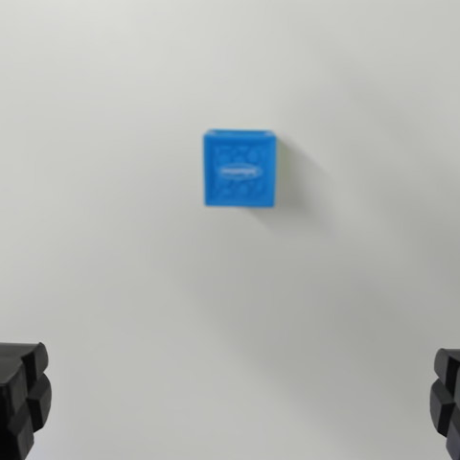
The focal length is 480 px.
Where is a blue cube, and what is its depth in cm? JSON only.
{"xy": [240, 157], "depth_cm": 35.7}
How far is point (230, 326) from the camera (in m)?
0.504
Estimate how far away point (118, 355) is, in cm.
51.1
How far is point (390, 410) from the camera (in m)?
0.533
